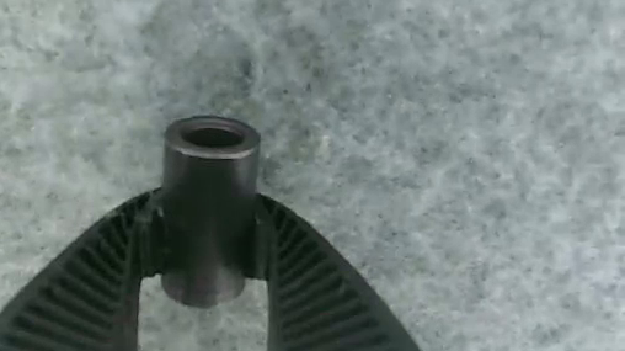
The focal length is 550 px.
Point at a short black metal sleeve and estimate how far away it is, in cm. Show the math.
Pixel: (209, 180)
Edges: (208, 116), (209, 305)
Size in pixels = √((209 - 208)² + (305 - 116)²) = 189 px
Actual size ≈ 3.8 cm
Distance = focal length · actual size / size in pixels = 550 · 3.8 / 189 = 11.1 cm
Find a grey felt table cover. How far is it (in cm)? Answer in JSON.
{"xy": [428, 8], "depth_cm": 12.6}
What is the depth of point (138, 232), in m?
0.109
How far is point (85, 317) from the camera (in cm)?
8.9
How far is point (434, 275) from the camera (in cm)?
13.6
